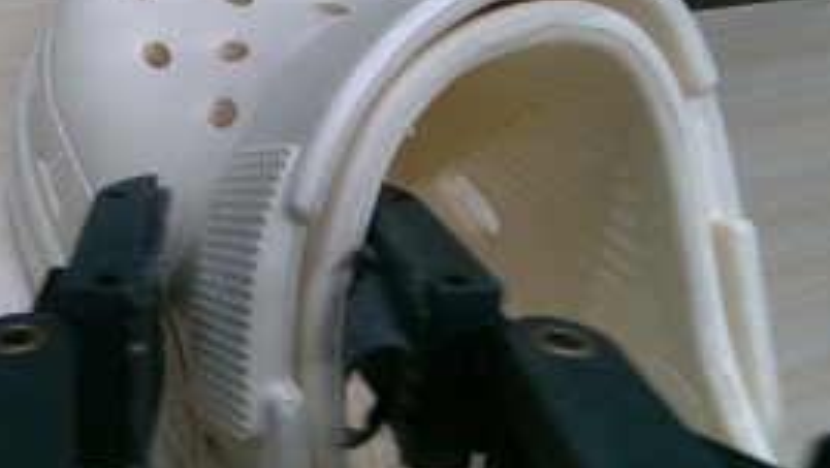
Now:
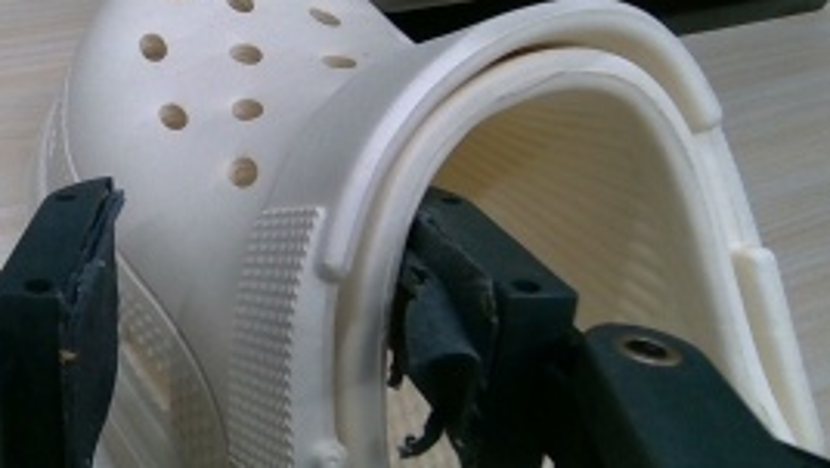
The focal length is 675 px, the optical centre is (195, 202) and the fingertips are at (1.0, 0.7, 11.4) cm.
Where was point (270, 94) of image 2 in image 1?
[257, 37]
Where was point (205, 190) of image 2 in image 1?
[183, 130]
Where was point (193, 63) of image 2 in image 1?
[181, 2]
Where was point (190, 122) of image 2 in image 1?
[173, 61]
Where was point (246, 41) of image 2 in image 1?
out of view
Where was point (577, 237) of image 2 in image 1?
[559, 202]
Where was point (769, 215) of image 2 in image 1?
[757, 196]
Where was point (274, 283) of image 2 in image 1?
[242, 223]
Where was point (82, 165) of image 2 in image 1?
[61, 102]
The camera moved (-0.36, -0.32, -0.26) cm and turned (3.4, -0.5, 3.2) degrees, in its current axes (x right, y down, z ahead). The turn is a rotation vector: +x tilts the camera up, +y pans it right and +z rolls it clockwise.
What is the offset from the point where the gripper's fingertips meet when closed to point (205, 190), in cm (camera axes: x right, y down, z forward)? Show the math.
In image 1: (183, 130)
Lens distortion: small
Without the rotation = (183, 130) rotated by (-3.4, 0.5, -3.2) degrees = (186, 171)
Parallax in x = 186 - 205 = -19 px
Pixels from centre = 186 - 195 = -9 px
Depth = (focal length * move right - pixels from centre * move ahead) / parallax = (675 * (-0.36) - (-9) * (-0.26)) / (-19) = (-243 - 2.34) / (-19) = -245.34 / (-19) = 12.9 cm
Right of the camera = (x - centre x) * depth / focal length = (205 - 195) * 12.9 / 675 = 0.2 cm
Down from the camera = (y - centre y) * depth / focal length = (190 - 202) * 12.9 / 675 = -0.2 cm
From the fingertips = (right, down, depth) - fingertips = (0.2, -0.2, 12.9) - (1.0, 0.7, 11.4) = (-0.8, -0.9, 1.5) cm
Would the fingertips close on that exact spot? no
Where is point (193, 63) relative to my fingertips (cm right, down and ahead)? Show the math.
In image 1: (181, 2)
Lens distortion: small
Without the rotation = (181, 2) rotated by (-3.4, 0.5, -3.2) degrees = (177, 46)
Parallax in y = 46 - 63 = -17 px
Pixels from centre = 46 - 202 = -156 px
Depth = (focal length * move down - pixels from centre * move ahead) / parallax = (675 * (-0.32) - (-156) * (-0.26)) / (-17) = (-216 - 40.56) / (-17) = -256.56 / (-17) = 15.1 cm
Right of the camera = (x - centre x) * depth / focal length = (193 - 195) * 15.1 / 675 = 0.0 cm
Down from the camera = (y - centre y) * depth / focal length = (63 - 202) * 15.1 / 675 = -3.1 cm
From the fingertips = (right, down, depth) - fingertips = (0.0, -3.1, 15.1) - (1.0, 0.7, 11.4) = (-1.0, -3.8, 3.7) cm
Would the fingertips close on that exact spot? no
